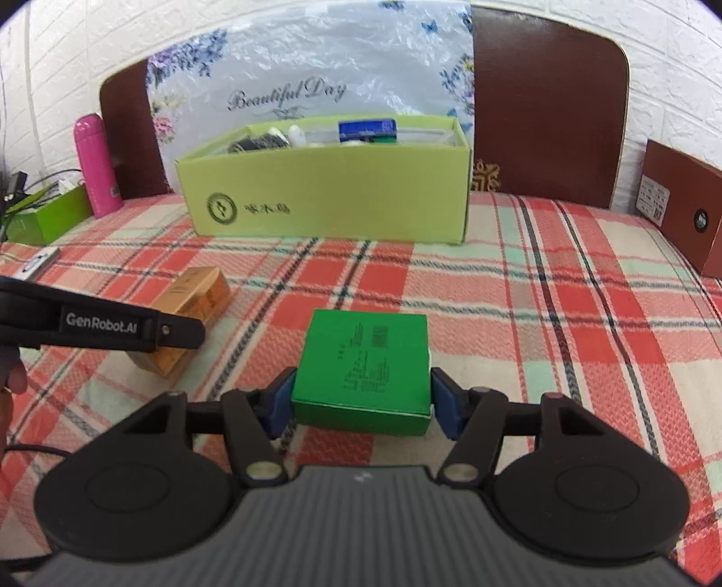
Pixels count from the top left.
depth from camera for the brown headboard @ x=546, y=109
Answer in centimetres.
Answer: Maybe 31.3 centimetres.
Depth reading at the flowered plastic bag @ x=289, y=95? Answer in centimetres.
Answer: Approximately 37.1 centimetres.
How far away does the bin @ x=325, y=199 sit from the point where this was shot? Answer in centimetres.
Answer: Looks like 27.6 centimetres.
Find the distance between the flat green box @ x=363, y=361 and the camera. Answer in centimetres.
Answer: It's 13.4 centimetres away.
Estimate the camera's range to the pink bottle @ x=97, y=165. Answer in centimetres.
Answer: Roughly 42.2 centimetres from the viewpoint.
